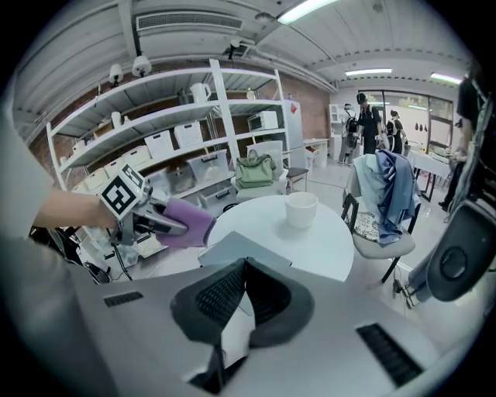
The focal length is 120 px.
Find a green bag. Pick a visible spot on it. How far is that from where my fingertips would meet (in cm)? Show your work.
Where the fingertips would meet: at (240, 256), depth: about 10.7 cm
Green bag: at (253, 170), depth: about 132.8 cm
Ahead = object depth - fingertip depth = 132.8 - 10.7 = 122.1 cm
Right of the fingertips: about 8.0 cm
Down from the fingertips: about -41.0 cm
Distance = sqrt(ahead^2 + right^2 + down^2) = sqrt(122.1^2 + 8.0^2 + (-41.0)^2) = 129.0 cm
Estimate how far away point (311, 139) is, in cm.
265.7
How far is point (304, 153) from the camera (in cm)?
222.8
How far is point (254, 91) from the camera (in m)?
1.688
